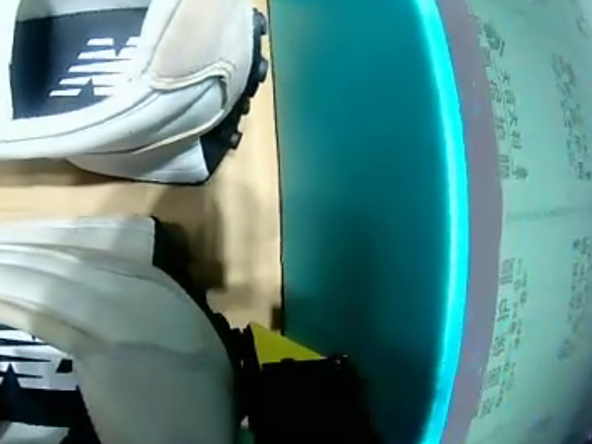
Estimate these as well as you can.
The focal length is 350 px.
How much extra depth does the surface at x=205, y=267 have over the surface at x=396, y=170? 9.2 cm
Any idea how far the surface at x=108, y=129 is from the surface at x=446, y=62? 9.8 cm
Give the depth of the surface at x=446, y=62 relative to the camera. 8.0 cm
